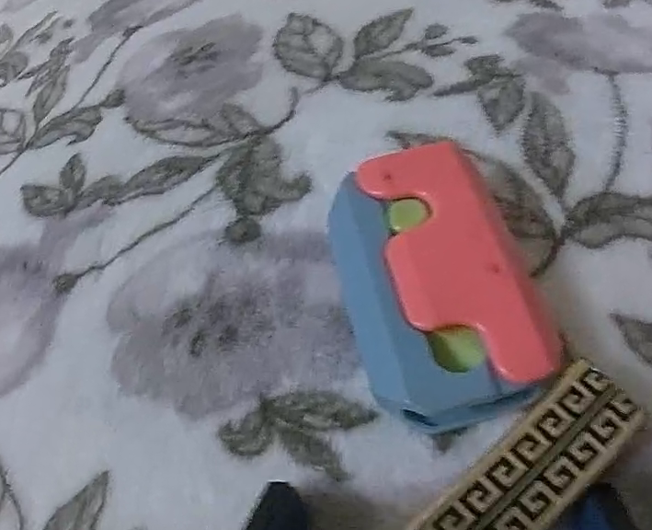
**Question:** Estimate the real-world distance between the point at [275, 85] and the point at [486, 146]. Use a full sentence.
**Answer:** The distance of the point at [275, 85] from the point at [486, 146] is about 8.1 cm.

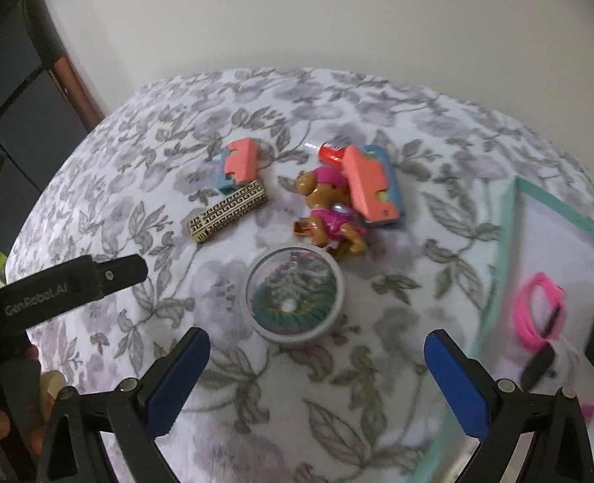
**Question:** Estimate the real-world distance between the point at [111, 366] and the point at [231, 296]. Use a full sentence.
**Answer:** The distance of the point at [111, 366] from the point at [231, 296] is about 15.2 cm.

